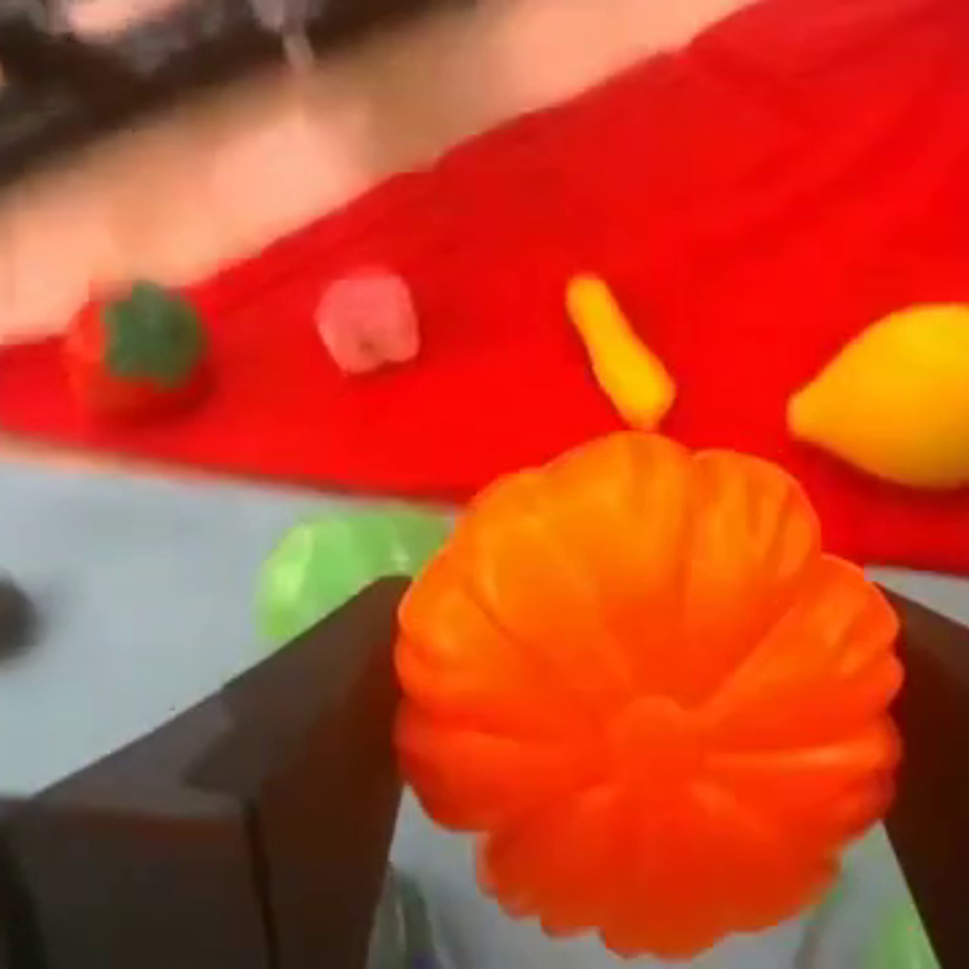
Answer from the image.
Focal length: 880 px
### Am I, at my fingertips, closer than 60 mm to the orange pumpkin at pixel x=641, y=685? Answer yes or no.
Yes.

